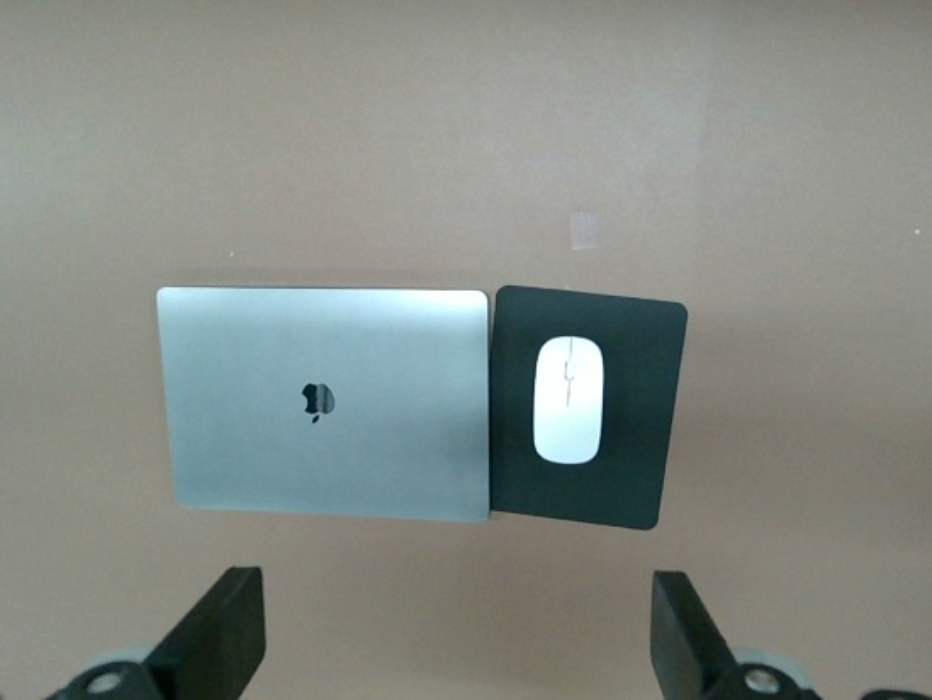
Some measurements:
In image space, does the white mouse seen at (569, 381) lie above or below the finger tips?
The white mouse seen at (569, 381) appears above the finger tips in the picture.

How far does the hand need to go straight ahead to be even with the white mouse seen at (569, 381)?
I'd say 406 mm.

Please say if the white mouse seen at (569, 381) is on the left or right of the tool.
Should be right.

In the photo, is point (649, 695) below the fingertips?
Yes.

